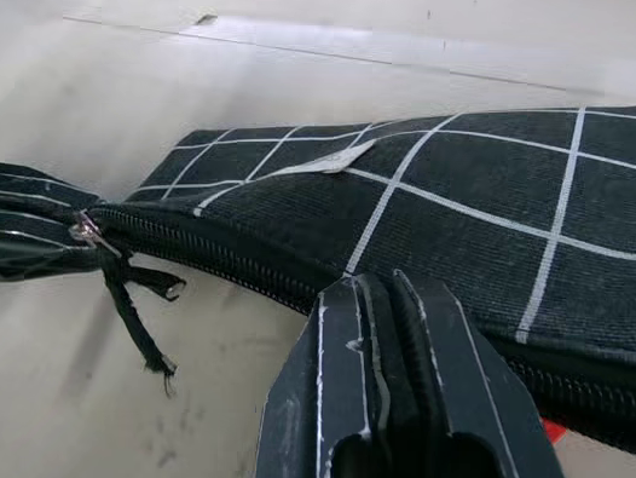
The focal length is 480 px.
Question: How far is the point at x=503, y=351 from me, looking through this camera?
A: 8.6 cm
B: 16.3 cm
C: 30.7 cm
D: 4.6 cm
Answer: A

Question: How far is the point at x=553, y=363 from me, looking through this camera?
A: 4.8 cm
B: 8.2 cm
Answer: B

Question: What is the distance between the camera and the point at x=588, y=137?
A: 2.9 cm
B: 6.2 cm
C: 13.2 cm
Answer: C

